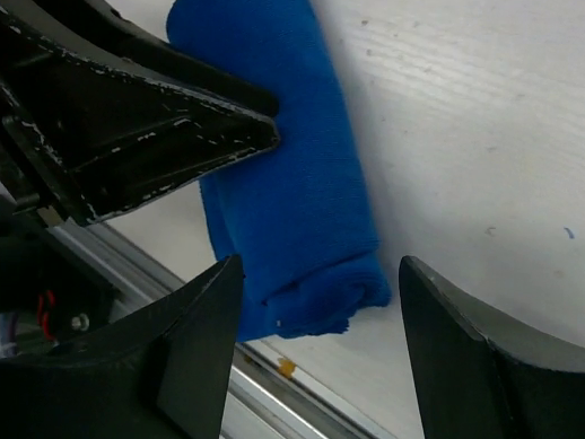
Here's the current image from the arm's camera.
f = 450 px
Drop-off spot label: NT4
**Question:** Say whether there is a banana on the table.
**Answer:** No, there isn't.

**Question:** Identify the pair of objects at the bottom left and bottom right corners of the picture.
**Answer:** They are the black fingers of the gripper holding the camera.

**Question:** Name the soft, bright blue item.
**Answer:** A folded cloth

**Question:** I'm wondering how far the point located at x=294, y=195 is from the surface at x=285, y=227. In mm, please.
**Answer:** Straight line: 15 millimetres.

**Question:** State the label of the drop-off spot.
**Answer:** NT4

